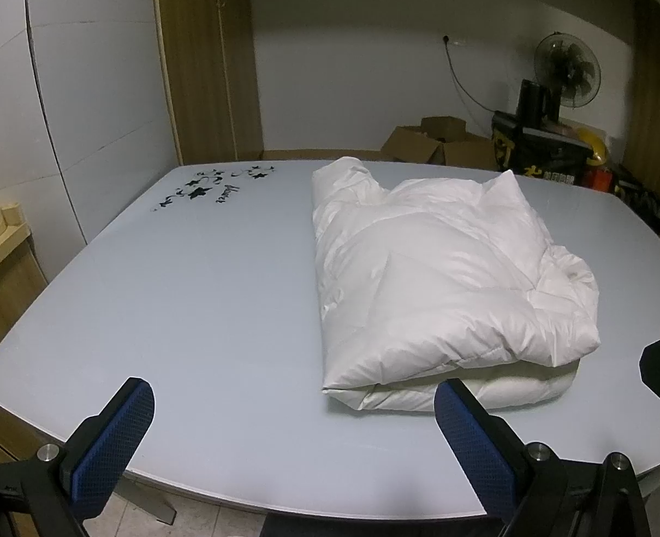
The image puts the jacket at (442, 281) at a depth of 26.4 centimeters.
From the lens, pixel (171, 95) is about 83.0 centimeters away.
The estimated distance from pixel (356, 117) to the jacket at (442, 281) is 177.8 centimeters.
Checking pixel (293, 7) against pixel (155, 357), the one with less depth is pixel (155, 357).
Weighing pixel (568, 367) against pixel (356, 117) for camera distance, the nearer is pixel (568, 367).
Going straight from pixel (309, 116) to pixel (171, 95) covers 111.9 centimeters.
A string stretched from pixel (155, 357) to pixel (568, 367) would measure 43.3 centimeters.
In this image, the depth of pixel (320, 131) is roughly 187.8 centimeters.
